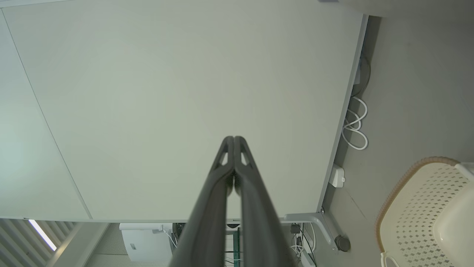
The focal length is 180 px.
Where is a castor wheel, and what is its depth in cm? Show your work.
Position in the image: (343, 243)
Edges: (339, 235), (346, 251)
Span in the image = √((346 - 339)² + (251 - 235)²) = 17 px
True span ≈ 7.0 cm
Depth = focal length × true span / span in the image = 180 × 7.0 / 17 = 74.1 cm
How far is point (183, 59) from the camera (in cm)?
59.3
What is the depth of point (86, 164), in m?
0.761
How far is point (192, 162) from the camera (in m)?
0.770
